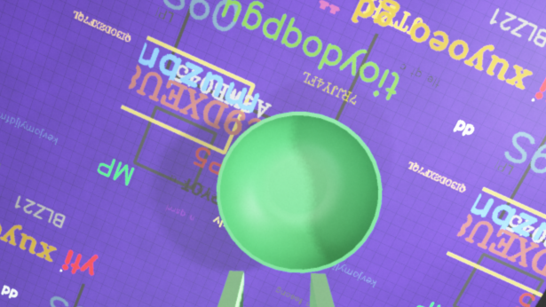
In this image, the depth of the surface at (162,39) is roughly 33.7 cm.
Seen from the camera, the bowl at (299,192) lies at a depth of 34.4 cm.
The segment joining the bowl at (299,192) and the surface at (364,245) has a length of 8.5 cm.
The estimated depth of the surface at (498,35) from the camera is 32.1 cm.
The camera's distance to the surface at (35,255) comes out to 37.2 cm.
